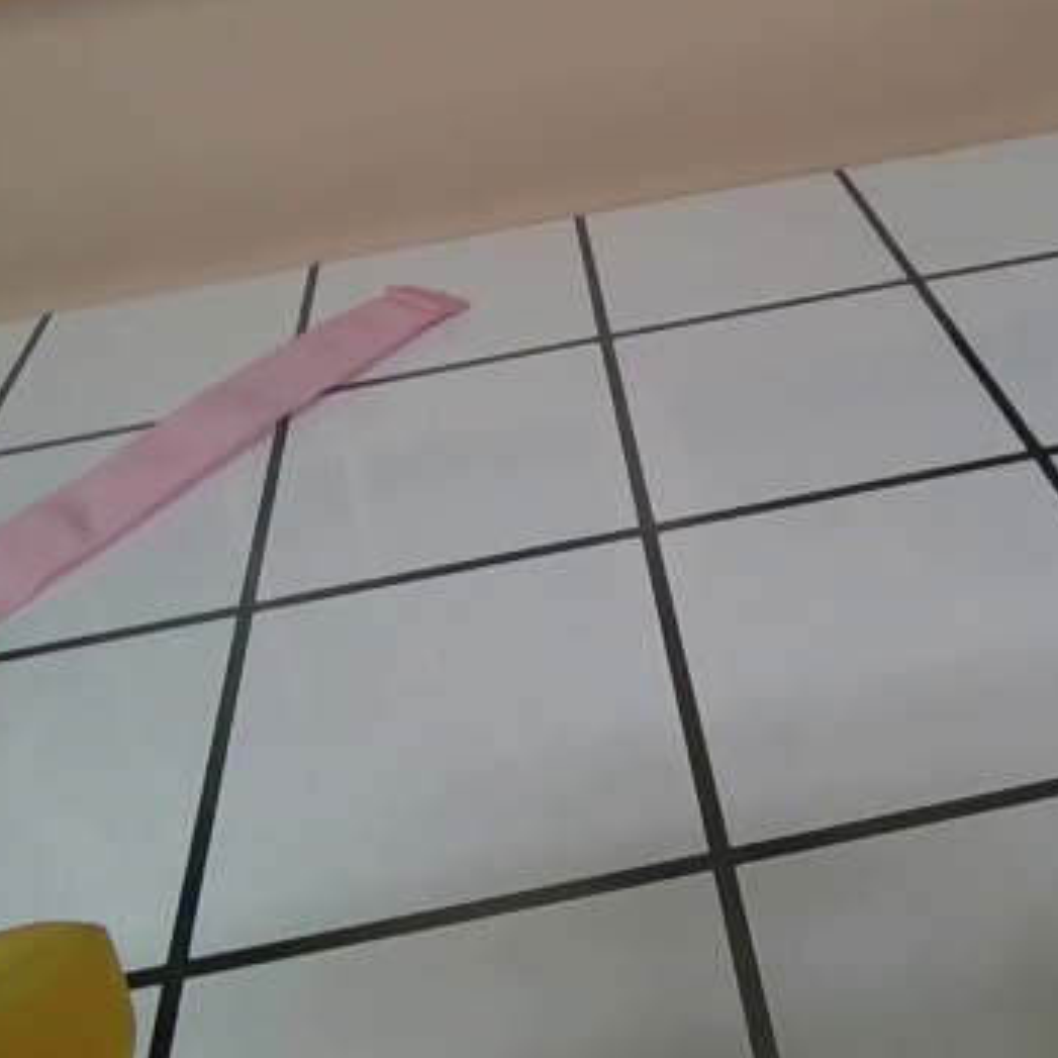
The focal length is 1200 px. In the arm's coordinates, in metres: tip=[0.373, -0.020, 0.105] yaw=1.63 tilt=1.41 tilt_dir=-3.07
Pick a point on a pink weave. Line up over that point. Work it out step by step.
Pink weave: pixel (77, 519)
Where the gripper would land: below the image
Gap right in the image ≈ -0.178 m
Gap up in the image ≈ 0.209 m
Image right, in the arm's axes = (cos(yaw), sin(yaw)) = (cos(1.63), sin(1.63)) = (-0.059, 0.998)
Image up, in the arm's axes = (-sin(yaw), cos(yaw)) = (-0.998, -0.059)
Move = gap right · image right + gap up · image up = -0.178 · (-0.059, 0.998) + 0.209 · (-0.998, -0.059) = (-0.198, -0.190) m
Goal = tip + move = (0.373, -0.020) + (-0.198, -0.190) = (0.175, -0.210) m
Distance to move = √((-0.198)² + (-0.190)²) = 0.274 m
Lined up before moving (within 0.02 m)? 0.274 ≥ 0.02, so no
